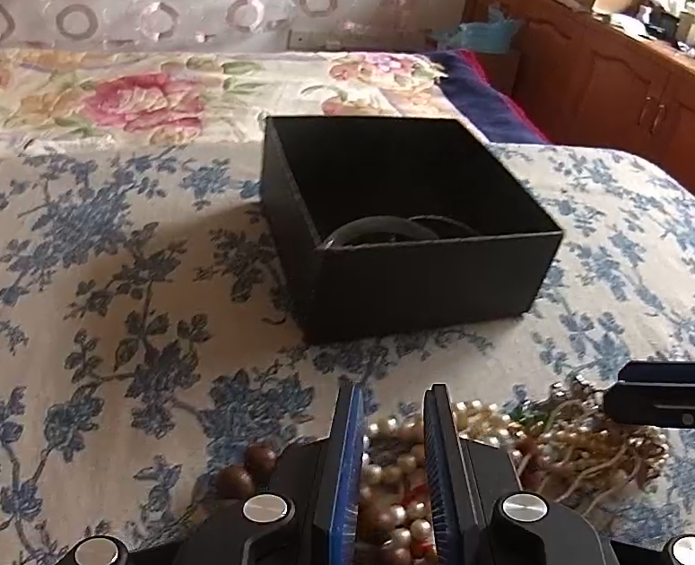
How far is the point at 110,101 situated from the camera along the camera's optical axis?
3.484 ft

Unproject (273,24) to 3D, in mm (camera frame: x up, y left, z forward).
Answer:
(1002, 307, 1982)

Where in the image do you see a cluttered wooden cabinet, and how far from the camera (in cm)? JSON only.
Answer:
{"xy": [647, 95], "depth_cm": 138.3}

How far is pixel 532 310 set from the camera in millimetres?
298

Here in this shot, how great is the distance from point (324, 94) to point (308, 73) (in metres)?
0.119

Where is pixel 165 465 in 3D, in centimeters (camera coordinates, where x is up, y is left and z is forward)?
(-7.0, 7.1, 19.7)

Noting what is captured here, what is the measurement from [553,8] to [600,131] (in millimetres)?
499

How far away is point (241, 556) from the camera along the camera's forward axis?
0.229ft

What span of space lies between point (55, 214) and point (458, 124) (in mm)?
261

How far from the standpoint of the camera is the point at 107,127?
975 mm

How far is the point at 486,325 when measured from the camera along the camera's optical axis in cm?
28.4

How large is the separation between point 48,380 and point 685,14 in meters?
2.024

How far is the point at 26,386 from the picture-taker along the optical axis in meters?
0.211

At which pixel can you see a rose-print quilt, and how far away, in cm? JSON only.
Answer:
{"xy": [126, 95], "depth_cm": 108.7}

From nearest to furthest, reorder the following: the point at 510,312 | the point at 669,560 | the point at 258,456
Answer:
the point at 669,560 → the point at 258,456 → the point at 510,312

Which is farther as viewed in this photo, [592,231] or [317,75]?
[317,75]

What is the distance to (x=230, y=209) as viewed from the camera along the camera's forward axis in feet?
1.084

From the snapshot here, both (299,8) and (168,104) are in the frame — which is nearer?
(168,104)

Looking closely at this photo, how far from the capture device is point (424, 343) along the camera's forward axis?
0.877 ft
